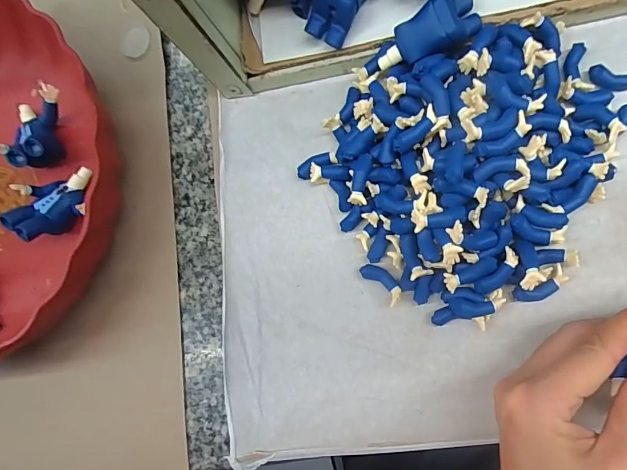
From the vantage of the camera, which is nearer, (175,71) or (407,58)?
(407,58)

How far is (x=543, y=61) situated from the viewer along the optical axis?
0.210m

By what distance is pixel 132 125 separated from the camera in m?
0.304

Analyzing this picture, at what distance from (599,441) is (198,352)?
219mm

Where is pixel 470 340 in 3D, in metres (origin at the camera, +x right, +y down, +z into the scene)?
(0.089, 0.060, 0.213)

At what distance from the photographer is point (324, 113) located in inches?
10.52

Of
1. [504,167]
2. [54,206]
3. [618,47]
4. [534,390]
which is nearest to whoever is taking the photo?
[534,390]

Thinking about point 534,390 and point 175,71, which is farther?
point 175,71

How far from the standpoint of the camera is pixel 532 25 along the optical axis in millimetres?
224

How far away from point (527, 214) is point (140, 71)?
0.913 feet

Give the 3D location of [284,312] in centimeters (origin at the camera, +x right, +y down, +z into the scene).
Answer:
(-1.6, 4.9, 25.0)

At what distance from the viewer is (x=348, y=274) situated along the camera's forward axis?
0.794 ft

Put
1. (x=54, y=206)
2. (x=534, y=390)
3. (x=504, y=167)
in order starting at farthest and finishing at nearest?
(x=54, y=206) > (x=504, y=167) > (x=534, y=390)

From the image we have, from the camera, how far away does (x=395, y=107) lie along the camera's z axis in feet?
0.763

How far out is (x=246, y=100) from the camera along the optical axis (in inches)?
11.31

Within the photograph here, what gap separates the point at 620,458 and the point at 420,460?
176mm

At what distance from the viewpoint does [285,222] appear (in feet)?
0.854

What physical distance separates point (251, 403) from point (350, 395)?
0.060m

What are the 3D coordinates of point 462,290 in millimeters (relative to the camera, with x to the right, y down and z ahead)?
(83, 31, 212)

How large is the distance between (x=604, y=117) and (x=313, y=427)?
0.775ft

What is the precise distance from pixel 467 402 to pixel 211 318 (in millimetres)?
163

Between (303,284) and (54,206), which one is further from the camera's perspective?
(54,206)

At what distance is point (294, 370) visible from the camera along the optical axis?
24.1 cm
